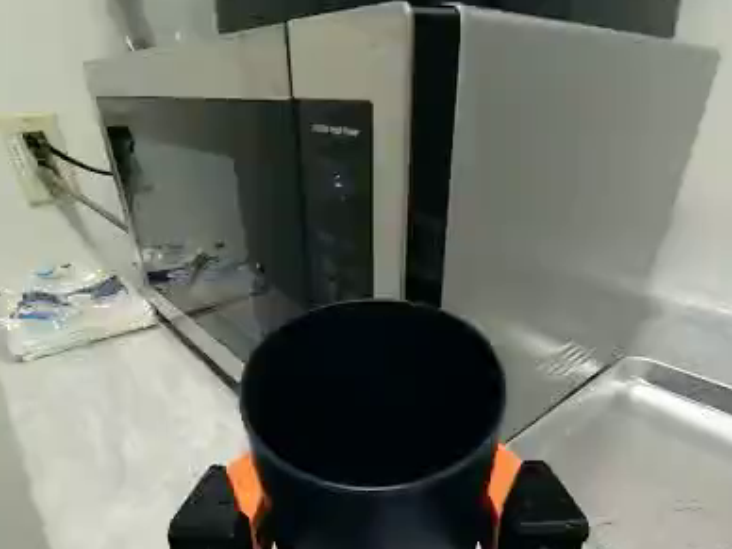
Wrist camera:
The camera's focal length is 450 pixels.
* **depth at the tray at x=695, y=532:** 31.5 cm
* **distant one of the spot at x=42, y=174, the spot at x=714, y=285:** the spot at x=42, y=174
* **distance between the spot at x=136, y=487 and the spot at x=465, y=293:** 36.6 cm
